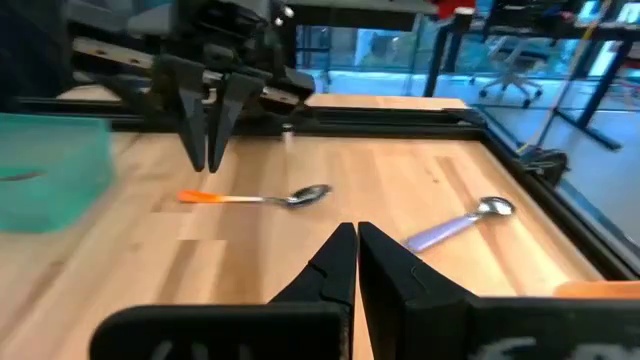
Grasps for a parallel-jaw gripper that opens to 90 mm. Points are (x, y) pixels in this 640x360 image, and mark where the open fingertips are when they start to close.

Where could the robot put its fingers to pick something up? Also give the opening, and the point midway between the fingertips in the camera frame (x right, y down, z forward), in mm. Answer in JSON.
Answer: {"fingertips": [[301, 184], [324, 207]], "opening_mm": 51, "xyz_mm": [-16, 18, 380]}

